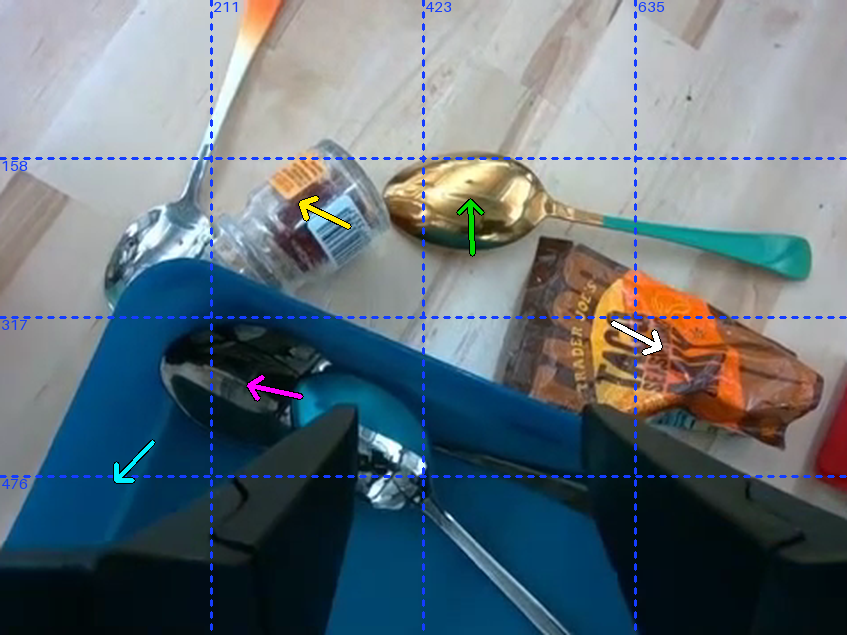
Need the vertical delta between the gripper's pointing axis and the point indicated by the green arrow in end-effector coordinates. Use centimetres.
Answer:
2.3 cm up in the wrist view.
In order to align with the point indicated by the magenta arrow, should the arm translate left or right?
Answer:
Left for the point indicated by the magenta arrow.
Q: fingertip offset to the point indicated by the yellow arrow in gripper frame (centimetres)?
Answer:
It needs 5.2 cm to the left, 2.8 cm up and 10.2 cm forward.
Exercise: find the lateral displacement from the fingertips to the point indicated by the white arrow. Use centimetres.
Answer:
I'd say 8.5 cm to the right.
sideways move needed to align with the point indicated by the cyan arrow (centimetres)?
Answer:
Approximately 11.5 cm to the left.
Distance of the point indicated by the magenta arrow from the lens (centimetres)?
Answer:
Somewhere near 18.5 cm.
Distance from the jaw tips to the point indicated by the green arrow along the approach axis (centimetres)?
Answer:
13.9 cm or so.
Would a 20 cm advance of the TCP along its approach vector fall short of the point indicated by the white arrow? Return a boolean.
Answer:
False
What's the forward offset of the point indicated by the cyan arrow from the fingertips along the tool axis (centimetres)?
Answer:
Close to 6.9 cm.
